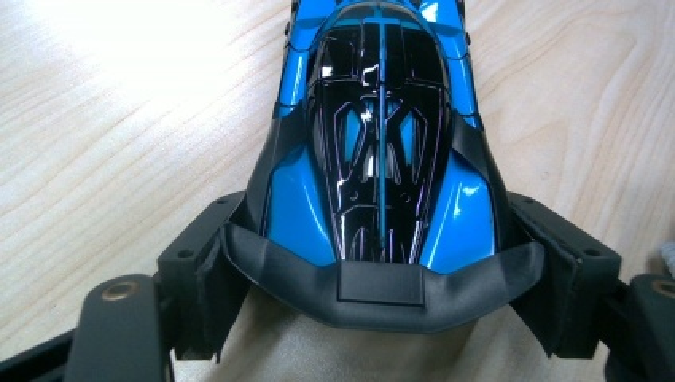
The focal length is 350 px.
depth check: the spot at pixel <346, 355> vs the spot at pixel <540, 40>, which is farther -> the spot at pixel <540, 40>
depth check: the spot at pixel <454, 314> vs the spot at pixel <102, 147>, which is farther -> the spot at pixel <102, 147>
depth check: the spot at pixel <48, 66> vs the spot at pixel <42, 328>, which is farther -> the spot at pixel <48, 66>
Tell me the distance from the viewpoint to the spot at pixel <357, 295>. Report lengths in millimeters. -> 63 mm
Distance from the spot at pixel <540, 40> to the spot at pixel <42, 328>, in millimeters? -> 216 mm
